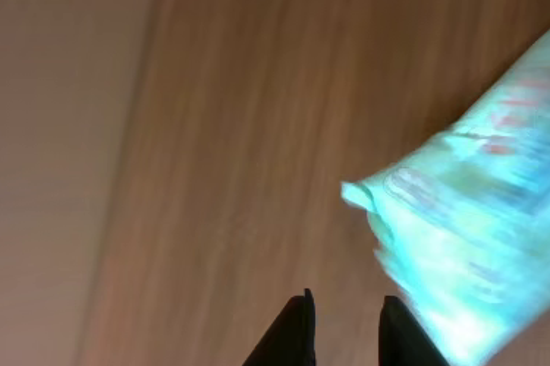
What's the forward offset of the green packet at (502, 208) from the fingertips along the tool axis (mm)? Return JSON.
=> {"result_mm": 95}
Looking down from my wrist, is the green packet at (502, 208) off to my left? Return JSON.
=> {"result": false}
